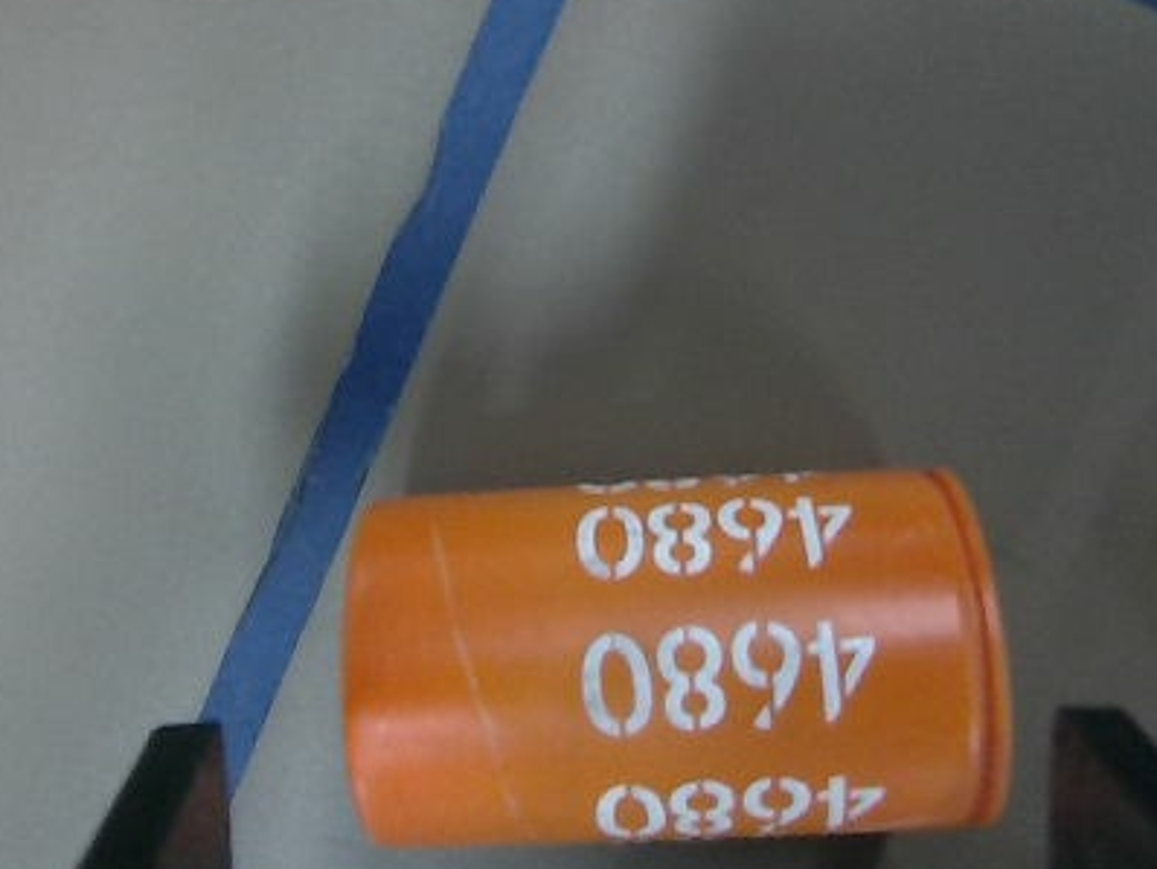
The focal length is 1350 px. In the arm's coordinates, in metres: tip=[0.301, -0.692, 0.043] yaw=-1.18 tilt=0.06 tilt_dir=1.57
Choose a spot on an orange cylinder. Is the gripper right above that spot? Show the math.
Orange cylinder: at (672, 664)
Where the gripper would land: (627, 738)
Error right in the picture ≈ 0.006 m
Error up in the picture ≈ 0.008 m
Picture right, in the arm's axes = (cos(yaw), sin(yaw)) = (cos(-1.18), sin(-1.18)) = (0.381, -0.925)
Picture up, in the arm's axes = (-sin(yaw), cos(yaw)) = (0.925, 0.381)
Move = error right × picture right + error up × picture up = 0.006 × (0.381, -0.925) + 0.008 × (0.925, 0.381) = (0.010, -0.003) m
Goal = tip + move = (0.301, -0.692) + (0.010, -0.003) = (0.311, -0.695) m
Distance to move = √(0.010² + (-0.003)²) = 0.010 m
Lined up (within 0.02 m)? 0.010 < 0.02, so yes
